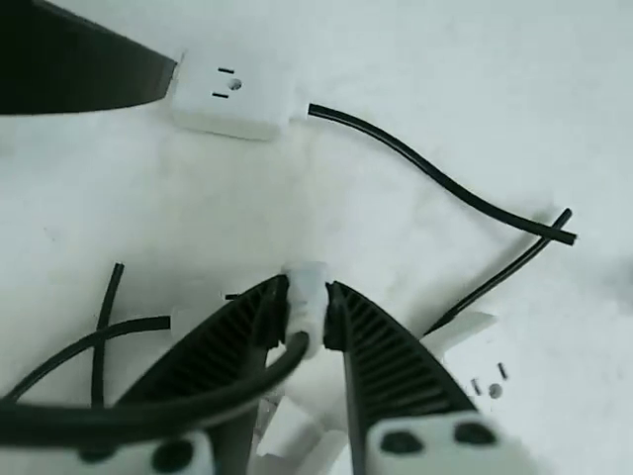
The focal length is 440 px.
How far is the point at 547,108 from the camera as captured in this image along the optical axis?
0.711 feet

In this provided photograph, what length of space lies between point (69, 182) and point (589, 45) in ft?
0.838

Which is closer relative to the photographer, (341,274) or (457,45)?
(341,274)

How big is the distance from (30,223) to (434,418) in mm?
174

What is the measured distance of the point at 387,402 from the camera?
3.44 inches

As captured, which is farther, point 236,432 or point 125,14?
point 125,14

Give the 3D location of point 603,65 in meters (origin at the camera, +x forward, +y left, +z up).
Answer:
(0.226, -0.140, 0.087)

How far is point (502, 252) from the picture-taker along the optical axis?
198 mm

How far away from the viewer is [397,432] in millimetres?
77

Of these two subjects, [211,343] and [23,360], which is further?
[23,360]

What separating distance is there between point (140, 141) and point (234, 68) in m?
0.051

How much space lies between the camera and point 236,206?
0.190 m

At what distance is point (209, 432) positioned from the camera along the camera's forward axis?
0.078 m

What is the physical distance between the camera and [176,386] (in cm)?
9.1

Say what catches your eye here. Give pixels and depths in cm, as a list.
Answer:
- white plug (305, 302): 12.6 cm

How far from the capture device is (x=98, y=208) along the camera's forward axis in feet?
0.602

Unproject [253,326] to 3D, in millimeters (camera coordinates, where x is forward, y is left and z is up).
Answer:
(112, 19, -22)

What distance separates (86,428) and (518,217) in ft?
0.574
